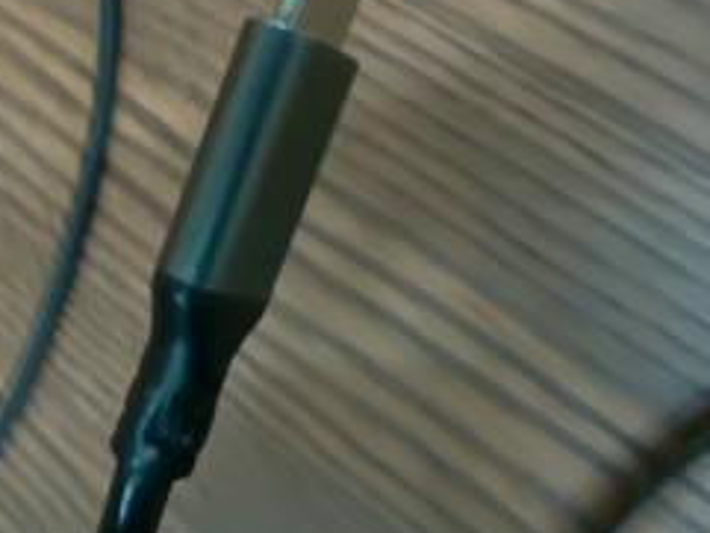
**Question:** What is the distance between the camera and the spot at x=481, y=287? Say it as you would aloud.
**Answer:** eighteen centimetres

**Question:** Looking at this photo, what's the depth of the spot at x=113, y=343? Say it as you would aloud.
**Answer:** nineteen centimetres

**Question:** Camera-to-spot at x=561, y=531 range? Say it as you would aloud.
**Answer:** seventeen centimetres

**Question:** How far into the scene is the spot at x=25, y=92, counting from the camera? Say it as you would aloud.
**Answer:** twenty centimetres

